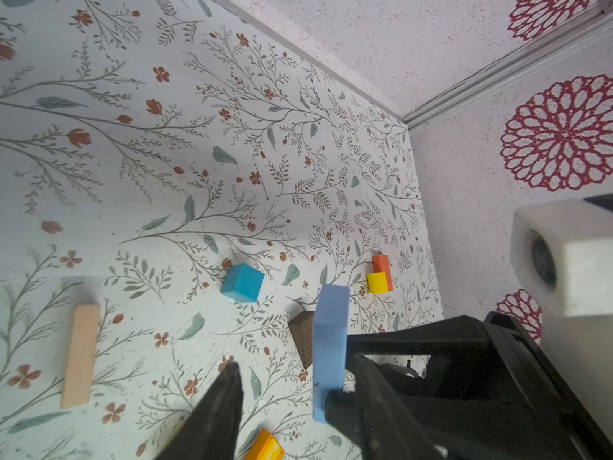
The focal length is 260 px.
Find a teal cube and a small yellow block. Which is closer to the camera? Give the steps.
Teal cube: pixel (242, 285), depth ≈ 25.8 cm
Small yellow block: pixel (377, 278), depth ≈ 42.9 cm
Depths: 25.8 < 42.9
Closer: teal cube
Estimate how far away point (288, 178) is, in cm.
37.1
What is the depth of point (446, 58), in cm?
55.9
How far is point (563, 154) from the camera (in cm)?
51.9
